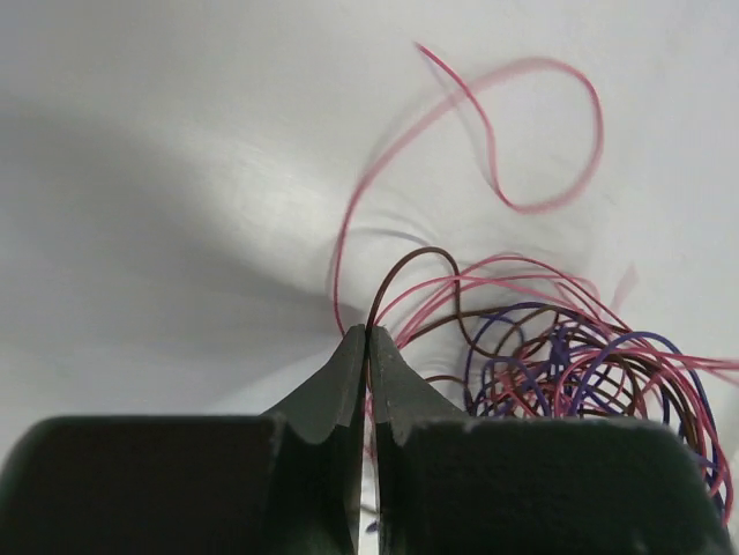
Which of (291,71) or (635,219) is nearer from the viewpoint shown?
(291,71)

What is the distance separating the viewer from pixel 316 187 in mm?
137

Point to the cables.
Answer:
(554, 360)

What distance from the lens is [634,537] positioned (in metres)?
0.027

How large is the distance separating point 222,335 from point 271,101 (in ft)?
0.227

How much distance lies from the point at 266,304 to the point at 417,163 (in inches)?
2.68

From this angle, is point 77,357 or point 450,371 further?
point 450,371

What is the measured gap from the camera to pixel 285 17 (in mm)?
121

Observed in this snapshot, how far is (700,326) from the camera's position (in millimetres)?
277

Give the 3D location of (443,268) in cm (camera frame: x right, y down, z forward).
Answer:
(3.2, -0.7, 16.8)

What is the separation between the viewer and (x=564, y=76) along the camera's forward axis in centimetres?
17.0

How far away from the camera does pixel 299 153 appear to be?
0.132 meters

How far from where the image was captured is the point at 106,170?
0.367 feet

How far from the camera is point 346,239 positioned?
14.7 centimetres

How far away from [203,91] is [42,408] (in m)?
0.093

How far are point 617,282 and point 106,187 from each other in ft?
0.729

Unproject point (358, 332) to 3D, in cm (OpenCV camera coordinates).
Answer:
(0.0, 1.3, 13.7)

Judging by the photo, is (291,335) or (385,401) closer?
(385,401)
